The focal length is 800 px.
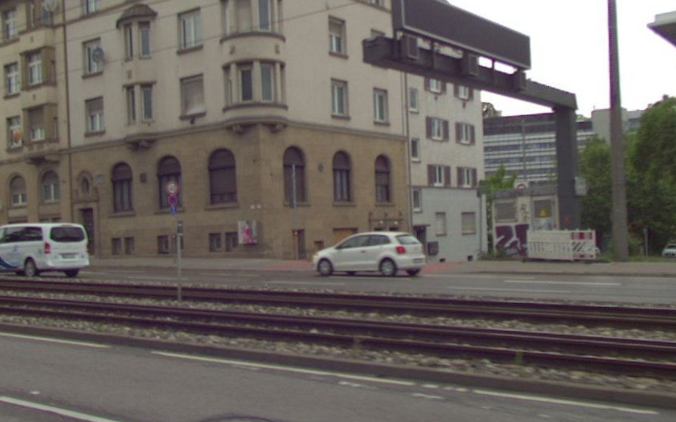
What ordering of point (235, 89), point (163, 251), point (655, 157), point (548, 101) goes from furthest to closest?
point (655, 157)
point (163, 251)
point (235, 89)
point (548, 101)

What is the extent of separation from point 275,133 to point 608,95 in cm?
1484

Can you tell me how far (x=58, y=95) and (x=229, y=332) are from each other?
37.1 m

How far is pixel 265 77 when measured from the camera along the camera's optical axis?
3690 centimetres

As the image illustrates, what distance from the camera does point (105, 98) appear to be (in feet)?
139

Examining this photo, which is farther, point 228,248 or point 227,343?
point 228,248

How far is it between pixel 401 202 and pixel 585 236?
770 inches

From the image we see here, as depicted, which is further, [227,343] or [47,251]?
[47,251]

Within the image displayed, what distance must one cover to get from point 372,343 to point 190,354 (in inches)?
94.7

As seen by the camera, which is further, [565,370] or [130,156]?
[130,156]

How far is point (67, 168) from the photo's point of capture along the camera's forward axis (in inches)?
1741

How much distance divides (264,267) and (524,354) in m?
25.8

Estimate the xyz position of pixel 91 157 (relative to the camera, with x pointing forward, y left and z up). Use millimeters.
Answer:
(43024, 13595, 2830)

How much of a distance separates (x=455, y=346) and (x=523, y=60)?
636 inches

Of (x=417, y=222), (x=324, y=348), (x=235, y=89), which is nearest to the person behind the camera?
(x=324, y=348)

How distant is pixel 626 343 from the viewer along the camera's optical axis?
945 centimetres

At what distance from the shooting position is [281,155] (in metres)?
37.7

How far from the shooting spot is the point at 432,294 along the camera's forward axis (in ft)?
61.0

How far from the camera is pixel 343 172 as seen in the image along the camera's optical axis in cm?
4225

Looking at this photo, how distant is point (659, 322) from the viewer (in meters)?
11.7

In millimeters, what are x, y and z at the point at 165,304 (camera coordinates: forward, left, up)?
(16506, 3630, -1897)

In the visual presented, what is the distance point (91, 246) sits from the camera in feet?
85.6

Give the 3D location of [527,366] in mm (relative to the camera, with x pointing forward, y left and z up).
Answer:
(8781, -1996, -1618)
